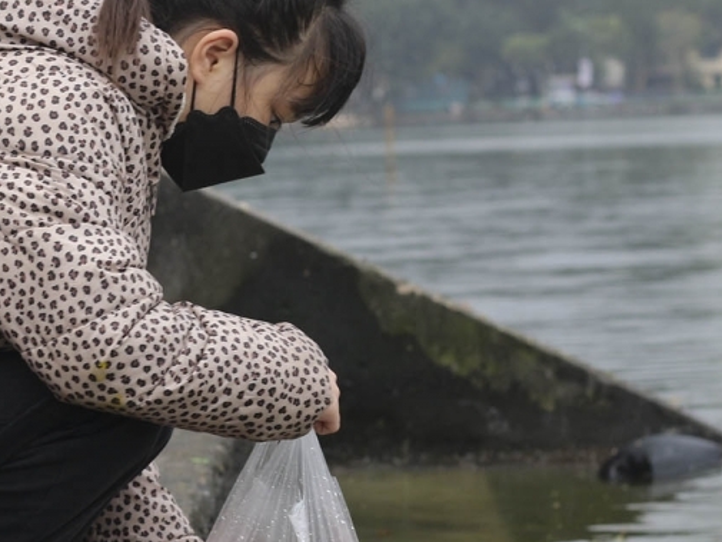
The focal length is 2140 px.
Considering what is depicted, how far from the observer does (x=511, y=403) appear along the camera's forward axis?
21.6 feet

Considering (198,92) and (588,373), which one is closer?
(198,92)

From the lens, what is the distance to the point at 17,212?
2334mm

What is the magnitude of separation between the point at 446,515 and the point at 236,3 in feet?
11.0

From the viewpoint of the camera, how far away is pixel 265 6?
8.33 ft

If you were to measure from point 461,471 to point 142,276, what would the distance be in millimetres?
4202

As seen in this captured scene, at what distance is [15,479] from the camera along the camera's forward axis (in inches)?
97.1

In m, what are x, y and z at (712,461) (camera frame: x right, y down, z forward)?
(1.05, 0.57, 6.46)

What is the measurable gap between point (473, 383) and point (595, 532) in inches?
45.5

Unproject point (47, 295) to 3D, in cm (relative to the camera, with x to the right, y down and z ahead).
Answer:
(-34, 3, 233)

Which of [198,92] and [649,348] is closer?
[198,92]

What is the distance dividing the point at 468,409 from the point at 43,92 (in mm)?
4266

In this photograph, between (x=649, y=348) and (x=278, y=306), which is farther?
(x=649, y=348)

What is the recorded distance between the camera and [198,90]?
8.53ft

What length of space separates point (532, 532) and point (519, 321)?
552 centimetres

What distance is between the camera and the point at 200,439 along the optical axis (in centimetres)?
483

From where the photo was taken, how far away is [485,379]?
21.4 feet

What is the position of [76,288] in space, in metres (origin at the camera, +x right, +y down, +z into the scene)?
(-0.31, 0.02, 2.32)

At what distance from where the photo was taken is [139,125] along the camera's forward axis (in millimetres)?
2497

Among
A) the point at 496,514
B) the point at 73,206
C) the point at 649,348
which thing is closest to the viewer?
the point at 73,206

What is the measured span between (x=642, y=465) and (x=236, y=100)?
3.88 m

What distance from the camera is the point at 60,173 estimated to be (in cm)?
237

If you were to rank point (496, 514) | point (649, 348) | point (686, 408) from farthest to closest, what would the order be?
point (649, 348) → point (686, 408) → point (496, 514)
